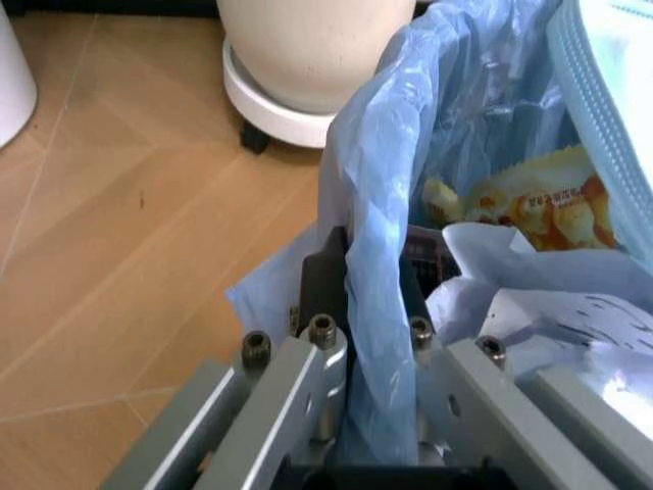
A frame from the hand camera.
Measured from the camera, the spot at pixel (202,307) is 0.526 m away.
Measured from the camera, the spot at pixel (43,116) is 0.684 m away.
Measured from the camera, the spot at pixel (450,111) is 0.175 m away.
Measured from the camera, the spot at pixel (391,77) is 0.116 m away.
Measured from the camera, the spot at pixel (550,102) is 0.170 m away.
Measured from the camera, the spot at pixel (269,231) is 0.615 m away.
